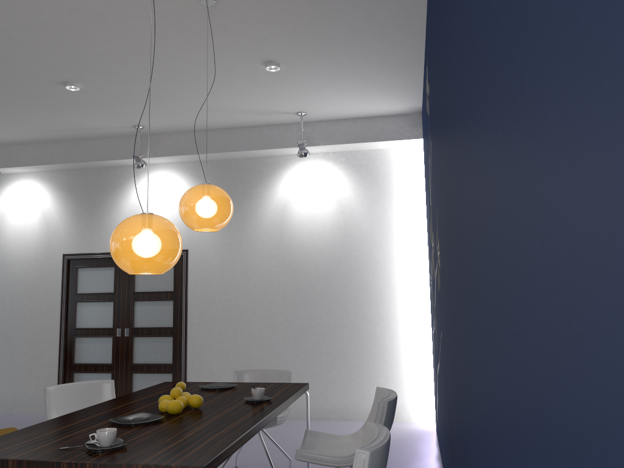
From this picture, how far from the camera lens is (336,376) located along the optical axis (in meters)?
6.32

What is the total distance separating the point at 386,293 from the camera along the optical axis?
6333 mm

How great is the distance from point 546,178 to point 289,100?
17.1 ft

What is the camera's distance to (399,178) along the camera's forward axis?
6.46 metres

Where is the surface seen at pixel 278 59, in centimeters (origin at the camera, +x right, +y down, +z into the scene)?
(-29, -154, 477)

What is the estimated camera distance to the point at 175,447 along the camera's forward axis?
223 centimetres

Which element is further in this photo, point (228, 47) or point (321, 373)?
point (321, 373)

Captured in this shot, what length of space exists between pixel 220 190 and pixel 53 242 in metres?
4.66

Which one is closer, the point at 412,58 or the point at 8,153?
the point at 412,58

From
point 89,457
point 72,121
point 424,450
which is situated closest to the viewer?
point 89,457

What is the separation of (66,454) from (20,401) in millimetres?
5755

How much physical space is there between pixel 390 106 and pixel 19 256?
5.27m

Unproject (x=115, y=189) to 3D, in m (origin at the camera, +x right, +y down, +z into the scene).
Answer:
(-2.60, -0.59, 7.14)

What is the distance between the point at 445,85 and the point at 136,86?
12.2 feet

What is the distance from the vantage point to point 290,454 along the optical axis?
490 cm

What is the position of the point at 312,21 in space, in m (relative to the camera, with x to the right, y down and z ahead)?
(0.00, -1.63, 4.13)

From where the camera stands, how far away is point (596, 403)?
22.7 inches

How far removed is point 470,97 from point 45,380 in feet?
23.2

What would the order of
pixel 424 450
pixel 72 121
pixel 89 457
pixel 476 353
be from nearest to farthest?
pixel 476 353 < pixel 89 457 < pixel 424 450 < pixel 72 121

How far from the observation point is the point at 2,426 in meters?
6.30

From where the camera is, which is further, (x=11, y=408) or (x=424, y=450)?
(x=11, y=408)

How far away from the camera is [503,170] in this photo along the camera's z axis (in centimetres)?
108

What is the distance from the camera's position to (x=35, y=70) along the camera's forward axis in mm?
4915
